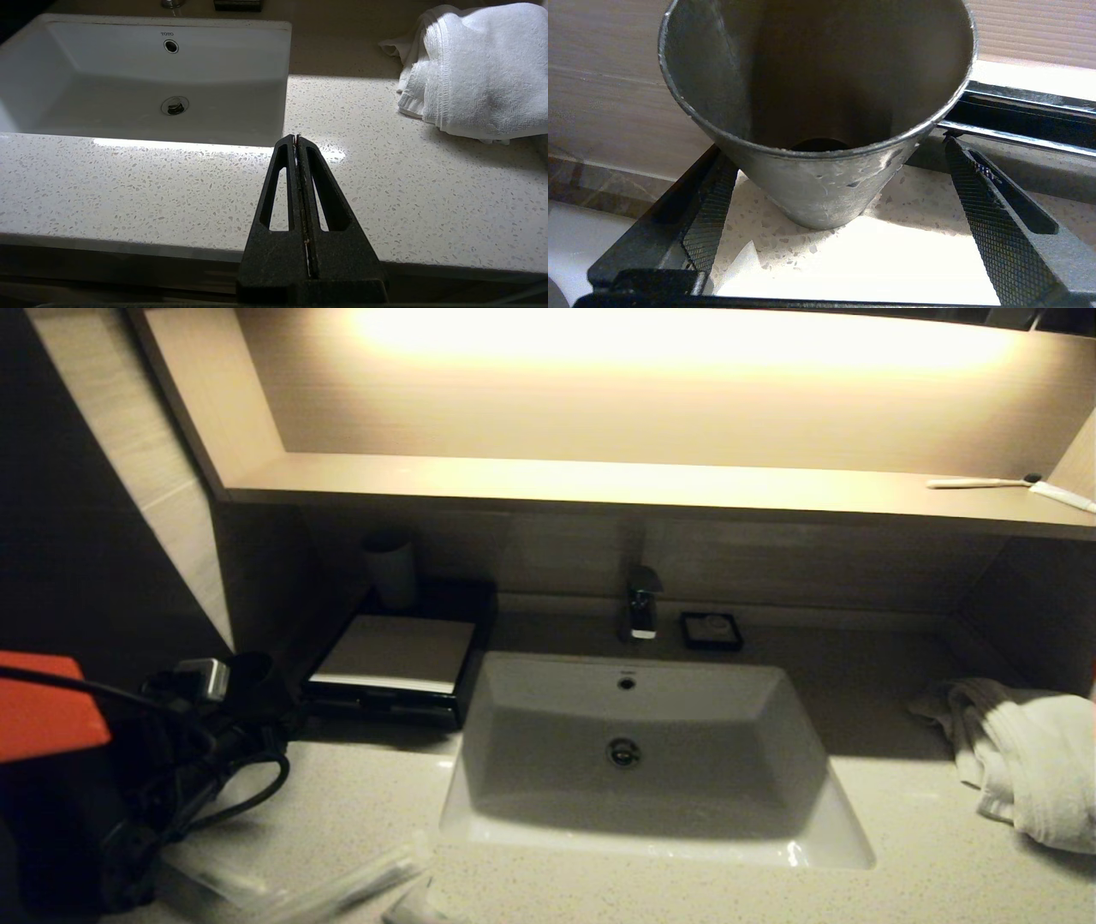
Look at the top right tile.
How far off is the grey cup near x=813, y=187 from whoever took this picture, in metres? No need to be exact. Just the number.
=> 0.07
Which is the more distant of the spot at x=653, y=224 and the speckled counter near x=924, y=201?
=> speckled counter near x=924, y=201
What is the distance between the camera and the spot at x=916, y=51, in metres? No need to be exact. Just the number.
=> 0.09
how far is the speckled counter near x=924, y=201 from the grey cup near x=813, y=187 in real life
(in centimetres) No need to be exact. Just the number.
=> 12
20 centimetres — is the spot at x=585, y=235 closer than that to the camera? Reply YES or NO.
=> NO
